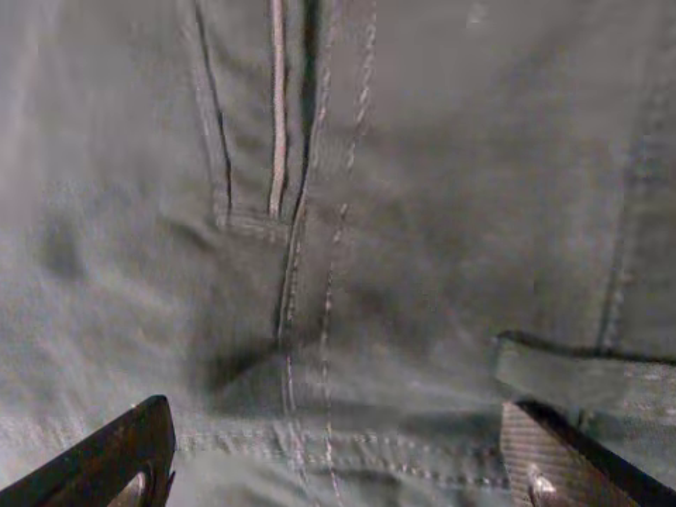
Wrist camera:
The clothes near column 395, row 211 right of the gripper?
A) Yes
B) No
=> A)
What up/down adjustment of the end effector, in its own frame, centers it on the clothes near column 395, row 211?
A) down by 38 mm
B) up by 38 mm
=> B)
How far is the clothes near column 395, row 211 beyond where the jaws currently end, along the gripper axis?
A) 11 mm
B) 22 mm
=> B)
